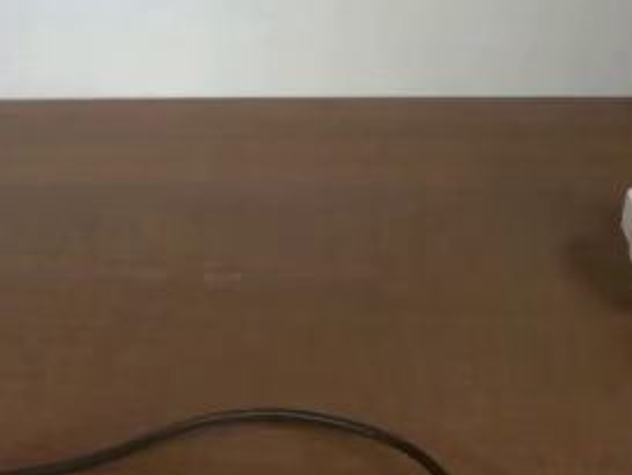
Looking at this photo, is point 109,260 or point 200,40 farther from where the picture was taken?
point 200,40
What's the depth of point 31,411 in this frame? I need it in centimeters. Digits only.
33.9
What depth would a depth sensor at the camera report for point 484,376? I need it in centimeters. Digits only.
34.6
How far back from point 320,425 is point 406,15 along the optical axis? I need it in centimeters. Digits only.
25.3
